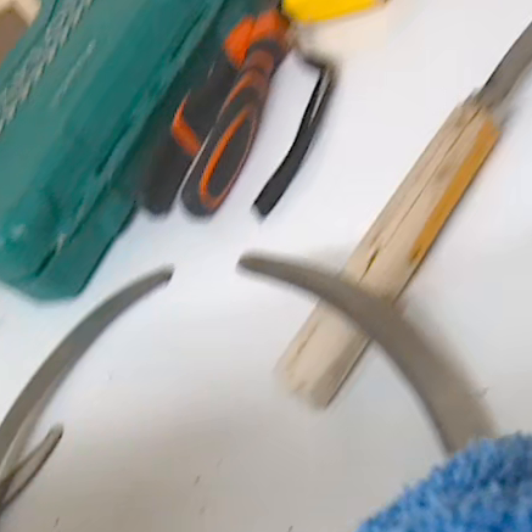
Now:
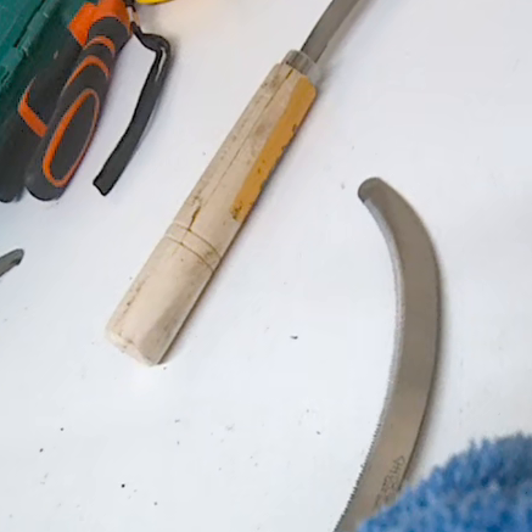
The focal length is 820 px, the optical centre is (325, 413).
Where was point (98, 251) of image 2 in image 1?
[251, 273]
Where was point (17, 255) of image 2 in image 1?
[166, 271]
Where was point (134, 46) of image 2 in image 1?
[291, 66]
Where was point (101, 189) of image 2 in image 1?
[259, 212]
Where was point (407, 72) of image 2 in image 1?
out of view
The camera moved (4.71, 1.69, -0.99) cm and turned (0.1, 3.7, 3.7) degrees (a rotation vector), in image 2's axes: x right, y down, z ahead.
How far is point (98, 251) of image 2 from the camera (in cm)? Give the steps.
Same point in image 1: (251, 273)
Lens distortion: small, but non-square pixels can throw off triangulation
Depth ≈ 39.2 cm
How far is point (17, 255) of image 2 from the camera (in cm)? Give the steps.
Same point in image 1: (166, 271)
Lens distortion: small, but non-square pixels can throw off triangulation
Depth ≈ 42.7 cm
